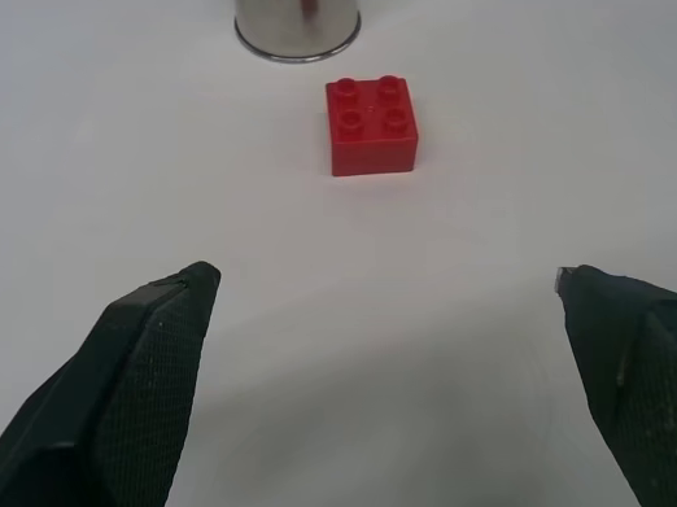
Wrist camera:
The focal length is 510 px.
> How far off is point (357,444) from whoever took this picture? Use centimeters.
13.7 centimeters
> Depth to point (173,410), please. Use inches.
3.1 inches
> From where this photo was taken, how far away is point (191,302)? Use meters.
0.089 meters
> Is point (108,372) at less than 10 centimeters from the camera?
yes
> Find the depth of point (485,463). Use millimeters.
130 millimeters
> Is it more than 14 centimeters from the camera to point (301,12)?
yes
